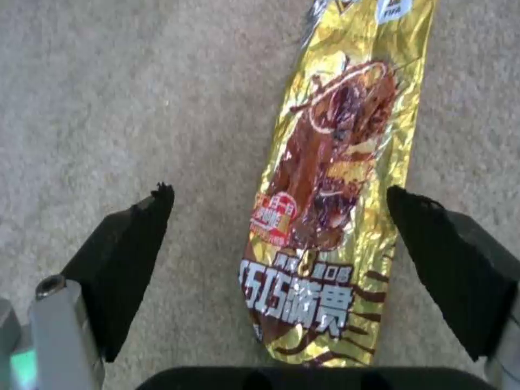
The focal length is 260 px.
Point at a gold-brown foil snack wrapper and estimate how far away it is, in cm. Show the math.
Location: (317, 263)
Edge pixels: (267, 164), (389, 186)
Span in the image = √((389 − 267)² + (186 − 164)²) = 124 px
Actual span ≈ 6.3 cm
Depth = focal length × actual span / span in the image = 260 × 6.3 / 124 = 13.2 cm
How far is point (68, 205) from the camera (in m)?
0.165
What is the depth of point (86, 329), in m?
0.067
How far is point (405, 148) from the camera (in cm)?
13.0
